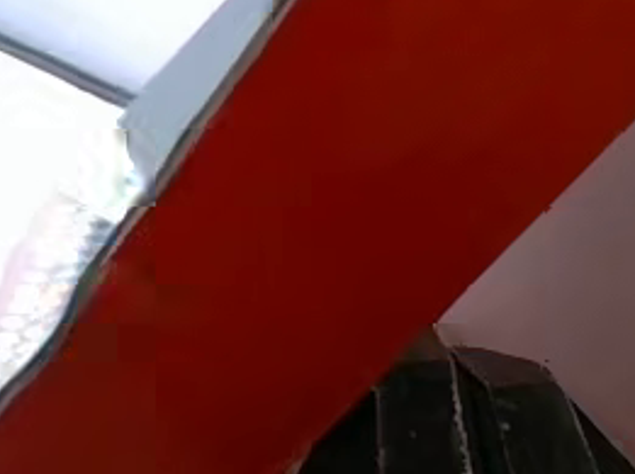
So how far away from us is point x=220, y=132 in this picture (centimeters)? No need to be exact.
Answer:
From the look of it, point x=220, y=132 is 7 cm from the camera.
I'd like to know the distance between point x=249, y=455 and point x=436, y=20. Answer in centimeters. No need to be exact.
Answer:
In the real scene, point x=249, y=455 and point x=436, y=20 are separated by 3 cm, point to point.
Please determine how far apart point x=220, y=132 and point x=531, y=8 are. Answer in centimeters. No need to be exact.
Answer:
As the crow flies, point x=220, y=132 to point x=531, y=8 is 2 cm.
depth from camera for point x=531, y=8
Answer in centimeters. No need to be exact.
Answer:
Point x=531, y=8 sits 7 cm from the camera.
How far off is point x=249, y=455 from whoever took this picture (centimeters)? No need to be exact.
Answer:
The z-distance from the camera to point x=249, y=455 is 7 cm.
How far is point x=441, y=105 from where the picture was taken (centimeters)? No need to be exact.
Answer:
Point x=441, y=105 is at a depth of 7 cm.
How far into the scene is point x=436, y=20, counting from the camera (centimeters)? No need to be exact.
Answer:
The camera sees point x=436, y=20 at a depth of 7 cm.
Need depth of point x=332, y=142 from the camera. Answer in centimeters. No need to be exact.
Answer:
Point x=332, y=142 lies at roughly 7 cm from the camera.
